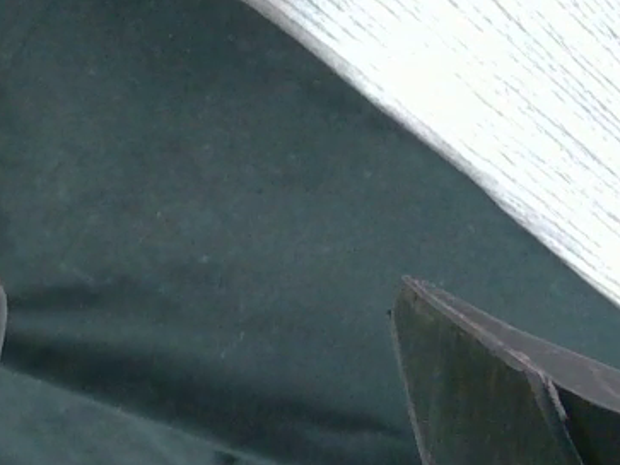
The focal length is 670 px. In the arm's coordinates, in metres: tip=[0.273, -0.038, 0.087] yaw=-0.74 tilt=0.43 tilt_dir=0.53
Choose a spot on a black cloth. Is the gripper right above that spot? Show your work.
Black cloth: pixel (200, 217)
Going straight down, the gripper lands at: (166, 164)
Offset right in the image ≈ 0.010 m
Offset up in the image ≈ -0.020 m
Image right, in the arm's axes = (cos(yaw), sin(yaw)) = (cos(-0.74), sin(-0.74)) = (0.738, -0.674)
Image up, in the arm's axes = (-sin(yaw), cos(yaw)) = (0.674, 0.738)
Move = offset right * image right + offset up * image up = 0.010 * (0.738, -0.674) + (-0.020) * (0.674, 0.738) = (-0.006, -0.022) m
Target = tip + move = (0.273, -0.038) + (-0.006, -0.022) = (0.267, -0.060) m
Length of the move = sqrt((-0.006)^2 + (-0.022)^2) = 0.023 m
Lined up (within 0.02 m)? 0.023 >= 0.02, so no
